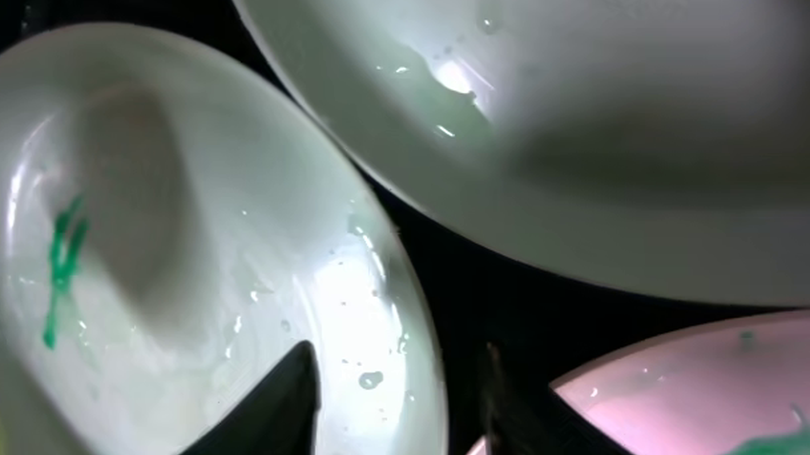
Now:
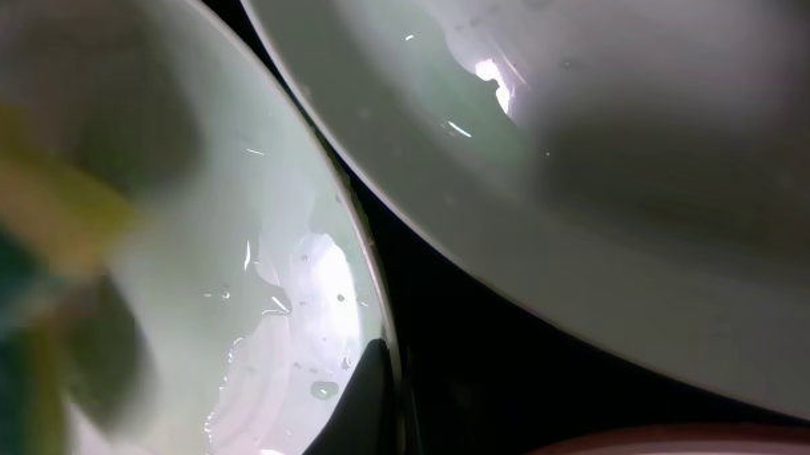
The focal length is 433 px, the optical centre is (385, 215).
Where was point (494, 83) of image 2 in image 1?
[472, 94]
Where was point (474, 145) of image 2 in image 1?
[460, 144]
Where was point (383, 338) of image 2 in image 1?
moved
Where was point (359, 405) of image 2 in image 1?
on the gripper
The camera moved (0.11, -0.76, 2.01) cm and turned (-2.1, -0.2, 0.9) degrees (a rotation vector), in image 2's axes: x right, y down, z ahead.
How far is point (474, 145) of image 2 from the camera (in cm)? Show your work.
In image 1: (460, 144)
Lens distortion: small
Corrected for the turn = (460, 144) rotated by (2.1, 0.2, -0.9) degrees = (461, 126)
Parallax in y = 126 − 145 = -19 px
Pixels from centre = 126 − 215 = -89 px
Depth = (focal length × move down − pixels from centre × move ahead) / parallax = (433 × (-0.76) − (-89) × 2.01) / (-19) = (-329.08 − (-178.89)) / (-19) = -150.19 / (-19) = 7.9 cm
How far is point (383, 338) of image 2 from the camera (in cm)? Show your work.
In image 1: it moved, so can't triangulate
Depth ≈ 9.3 cm
